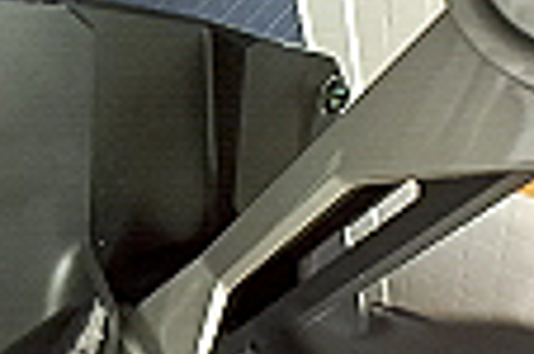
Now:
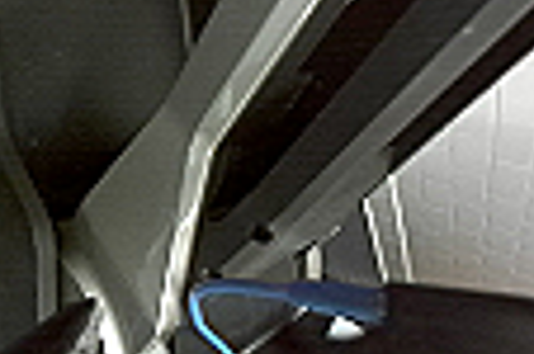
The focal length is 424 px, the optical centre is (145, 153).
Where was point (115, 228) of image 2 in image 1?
[162, 325]
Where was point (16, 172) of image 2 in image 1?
[97, 277]
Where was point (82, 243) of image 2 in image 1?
[136, 327]
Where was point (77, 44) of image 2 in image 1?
[135, 173]
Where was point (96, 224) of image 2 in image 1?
[149, 319]
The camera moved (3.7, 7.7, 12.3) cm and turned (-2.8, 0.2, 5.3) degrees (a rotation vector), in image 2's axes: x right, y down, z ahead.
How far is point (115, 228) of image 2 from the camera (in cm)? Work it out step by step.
In image 1: (162, 325)
Lens distortion: small
Without the rotation = (162, 325) rotated by (2.8, -0.2, -5.3) degrees = (175, 299)
Parallax in y = 299 - 228 = 71 px
Pixels from centre = 299 - 153 = 146 px
Depth = (focal length × move down - pixels from centre × move ahead) / parallax = (424 × 7.7 - 146 × 12.3) / 71 = (3264.8 - 1795.8) / 71 = 1469 / 71 = 20.7 cm
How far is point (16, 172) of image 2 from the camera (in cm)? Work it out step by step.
In image 1: (97, 277)
Lens distortion: small
Without the rotation = (97, 277) rotated by (2.8, -0.2, -5.3) degrees = (107, 259)
Parallax in x = 107 - 16 = 91 px
Pixels from centre = 107 - 145 = -38 px
Depth = (focal length × move right - pixels from centre × move ahead) / parallax = (424 × 3.7 - (-38) × 12.3) / 91 = (1568.8 - (-467.4)) / 91 = 2036.2 / 91 = 22.4 cm
